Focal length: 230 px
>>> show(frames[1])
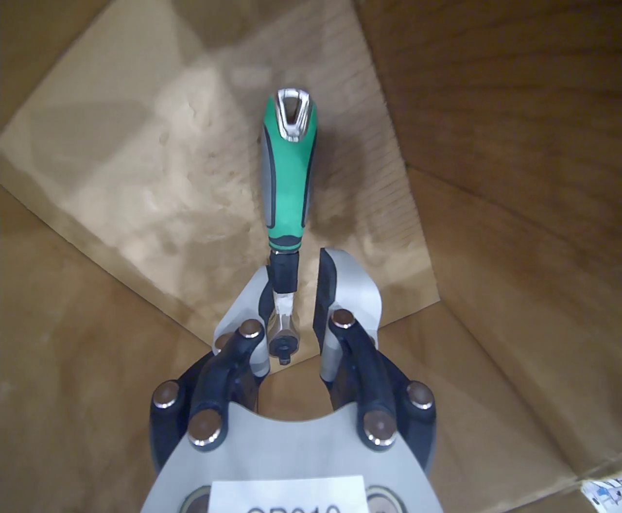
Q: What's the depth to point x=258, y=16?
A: 0.102 meters
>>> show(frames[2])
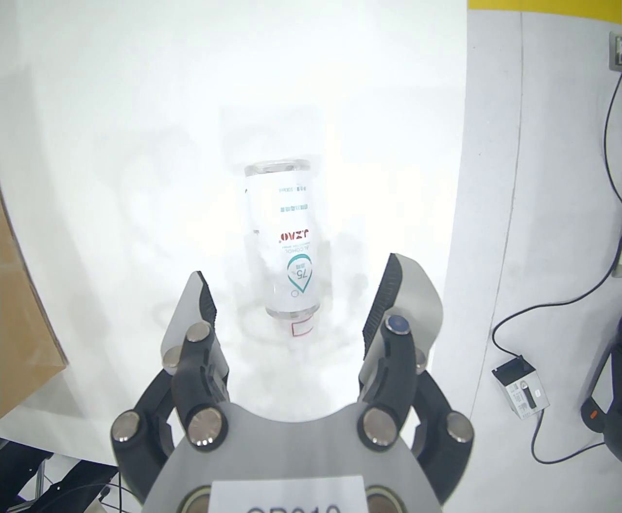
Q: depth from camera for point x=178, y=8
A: 0.131 meters
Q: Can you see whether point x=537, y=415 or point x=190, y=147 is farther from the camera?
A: point x=537, y=415
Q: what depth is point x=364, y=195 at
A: 0.158 meters
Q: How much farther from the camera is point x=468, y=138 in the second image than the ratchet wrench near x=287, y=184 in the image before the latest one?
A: 0.566 meters
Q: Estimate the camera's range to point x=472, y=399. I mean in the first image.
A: 0.172 meters
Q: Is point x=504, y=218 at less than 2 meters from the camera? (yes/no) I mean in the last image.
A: yes
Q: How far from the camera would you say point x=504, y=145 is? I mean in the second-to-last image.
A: 0.070 meters
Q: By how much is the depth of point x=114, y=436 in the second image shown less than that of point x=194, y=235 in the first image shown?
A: 0.097 meters
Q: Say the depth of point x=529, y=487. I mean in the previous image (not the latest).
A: 0.124 meters
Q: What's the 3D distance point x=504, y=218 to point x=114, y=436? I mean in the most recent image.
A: 0.969 meters
